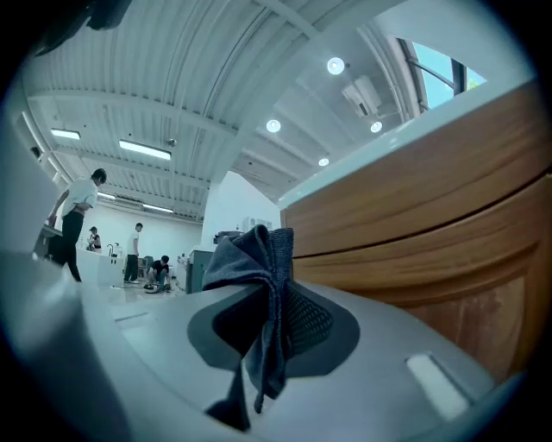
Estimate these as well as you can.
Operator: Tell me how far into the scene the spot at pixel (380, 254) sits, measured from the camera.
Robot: Looks like 8.7 cm.
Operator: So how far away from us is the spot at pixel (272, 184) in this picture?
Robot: Its depth is about 952.8 cm.
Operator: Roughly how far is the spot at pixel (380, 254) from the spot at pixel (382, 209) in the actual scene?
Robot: They're about 3.7 cm apart.
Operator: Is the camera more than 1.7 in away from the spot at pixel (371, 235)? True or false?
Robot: true
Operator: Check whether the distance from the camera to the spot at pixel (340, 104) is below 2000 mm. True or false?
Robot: false
